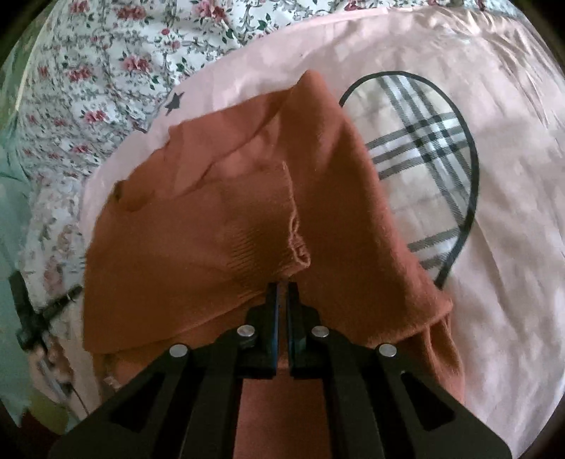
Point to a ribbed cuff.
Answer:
(295,244)

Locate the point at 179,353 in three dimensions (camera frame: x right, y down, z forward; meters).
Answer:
(-0.036, 0.044, 0.062)

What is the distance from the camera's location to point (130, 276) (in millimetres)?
187

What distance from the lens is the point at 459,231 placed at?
9.7 centimetres

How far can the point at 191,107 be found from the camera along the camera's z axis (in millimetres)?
236

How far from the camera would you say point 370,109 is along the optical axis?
14.0 cm

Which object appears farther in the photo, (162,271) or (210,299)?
(162,271)

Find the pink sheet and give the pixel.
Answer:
[494,282]

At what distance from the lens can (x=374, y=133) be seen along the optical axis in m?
0.14

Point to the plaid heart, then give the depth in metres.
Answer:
[417,148], 0.121 metres

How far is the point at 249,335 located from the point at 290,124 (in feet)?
0.51

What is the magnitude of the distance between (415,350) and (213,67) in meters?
0.38

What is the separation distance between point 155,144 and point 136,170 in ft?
0.16

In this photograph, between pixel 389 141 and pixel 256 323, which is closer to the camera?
pixel 256 323

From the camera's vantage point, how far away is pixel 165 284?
0.548ft

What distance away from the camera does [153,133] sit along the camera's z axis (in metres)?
0.26

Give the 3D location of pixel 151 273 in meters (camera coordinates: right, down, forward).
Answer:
(-0.121, 0.040, 0.176)

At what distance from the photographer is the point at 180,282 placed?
0.16 m

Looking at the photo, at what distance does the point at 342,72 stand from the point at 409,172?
0.12 m

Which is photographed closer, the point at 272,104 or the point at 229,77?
the point at 272,104
